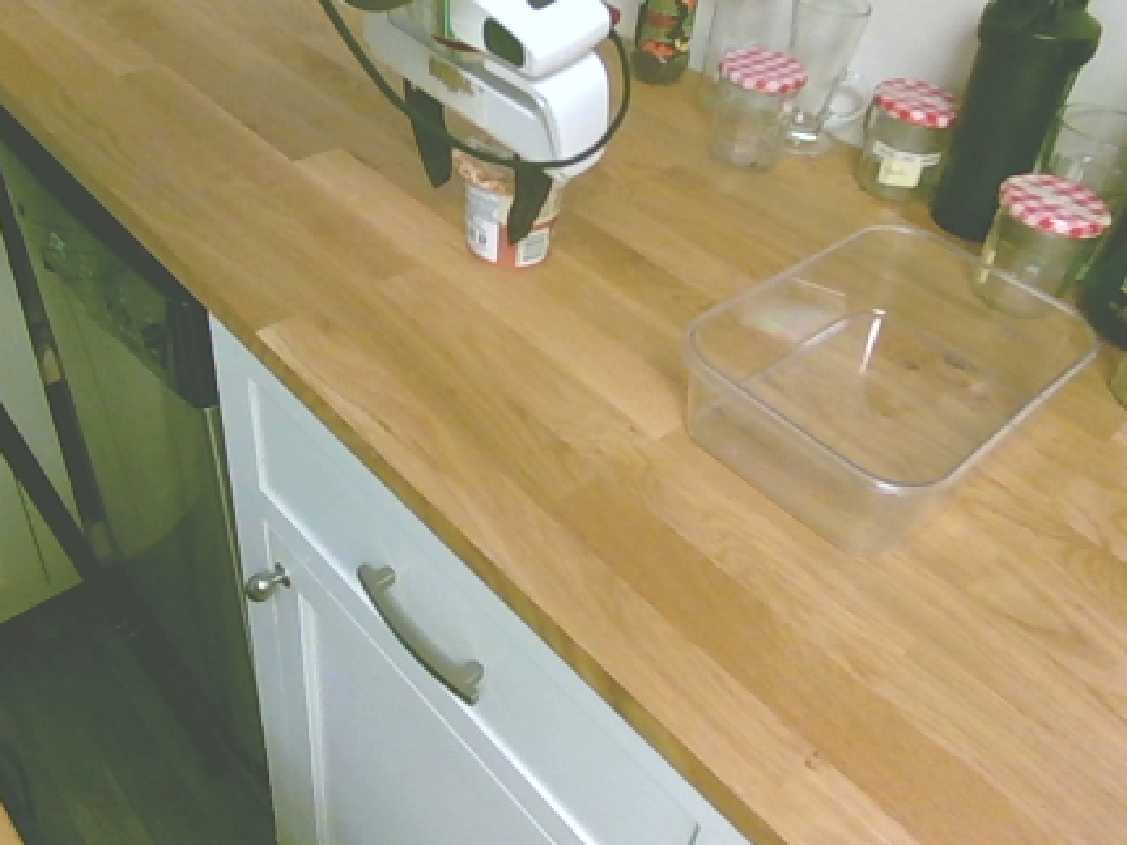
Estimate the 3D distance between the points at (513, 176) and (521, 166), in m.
0.02
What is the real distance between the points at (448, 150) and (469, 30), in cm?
17.9
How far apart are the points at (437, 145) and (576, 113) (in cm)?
17.5
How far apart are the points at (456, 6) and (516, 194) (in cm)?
15.4
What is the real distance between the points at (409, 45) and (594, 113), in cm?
14.8
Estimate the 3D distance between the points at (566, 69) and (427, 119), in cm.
16.5
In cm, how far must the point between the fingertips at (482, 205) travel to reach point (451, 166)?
4.2
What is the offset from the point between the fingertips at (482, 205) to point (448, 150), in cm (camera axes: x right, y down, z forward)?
-2.5, -4.1, -0.1
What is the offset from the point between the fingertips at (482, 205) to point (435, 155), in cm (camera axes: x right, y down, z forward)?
-3.4, -3.6, -0.9
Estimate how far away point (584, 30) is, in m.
0.59
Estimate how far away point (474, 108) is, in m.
0.67
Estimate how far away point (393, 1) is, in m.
0.51
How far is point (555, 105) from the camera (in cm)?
60.0
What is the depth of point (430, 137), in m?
0.75
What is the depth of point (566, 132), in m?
0.61
